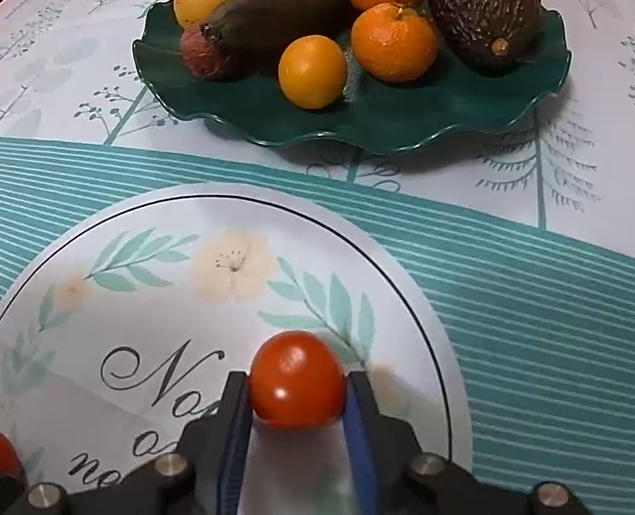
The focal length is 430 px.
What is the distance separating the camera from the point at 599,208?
6.10 inches

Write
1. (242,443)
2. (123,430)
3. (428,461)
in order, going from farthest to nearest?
(123,430), (242,443), (428,461)

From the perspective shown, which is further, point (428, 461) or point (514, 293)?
point (514, 293)

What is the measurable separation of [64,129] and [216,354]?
17.3 cm

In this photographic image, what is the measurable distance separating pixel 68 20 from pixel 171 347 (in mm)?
349

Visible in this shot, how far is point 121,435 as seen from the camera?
0.410ft

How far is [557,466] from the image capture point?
0.358 ft

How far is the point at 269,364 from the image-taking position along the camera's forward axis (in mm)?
114

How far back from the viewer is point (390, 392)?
0.128 m

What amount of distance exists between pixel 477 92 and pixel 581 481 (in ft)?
0.561

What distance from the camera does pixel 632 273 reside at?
5.48 inches

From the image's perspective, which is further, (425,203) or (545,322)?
(425,203)

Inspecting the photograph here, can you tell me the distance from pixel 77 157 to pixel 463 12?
207 mm

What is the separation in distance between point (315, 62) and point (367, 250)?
8.3cm

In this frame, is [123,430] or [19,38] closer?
[123,430]

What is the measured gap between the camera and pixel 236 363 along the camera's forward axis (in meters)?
0.136

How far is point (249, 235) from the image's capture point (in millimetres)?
161

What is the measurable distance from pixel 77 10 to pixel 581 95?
0.419m

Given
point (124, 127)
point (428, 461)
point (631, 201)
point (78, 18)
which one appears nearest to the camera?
point (428, 461)

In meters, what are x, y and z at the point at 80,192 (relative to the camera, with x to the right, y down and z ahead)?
(-0.115, -0.033, 0.182)

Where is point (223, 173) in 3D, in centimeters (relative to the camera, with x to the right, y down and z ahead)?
(-4.0, -3.7, 17.8)

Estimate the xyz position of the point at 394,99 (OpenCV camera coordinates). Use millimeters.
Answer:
(36, -73, 184)

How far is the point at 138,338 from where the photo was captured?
0.143m
